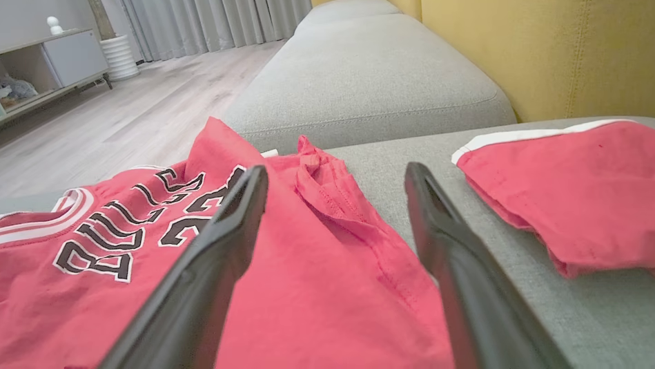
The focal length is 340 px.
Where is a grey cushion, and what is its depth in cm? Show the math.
Location: (366, 81)
Endpoints: (239, 96), (474, 65)
Size in the image = √((474 − 239)² + (96 − 65)²) = 237 px
Real size ≈ 48.7 cm
Depth = focal length × real size ÷ size in the image = 340 × 48.7 ÷ 237 = 69.9 cm
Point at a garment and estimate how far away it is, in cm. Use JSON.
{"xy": [599, 184], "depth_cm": 21.1}
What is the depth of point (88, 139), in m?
1.736
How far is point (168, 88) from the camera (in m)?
2.460
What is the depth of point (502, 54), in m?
0.651
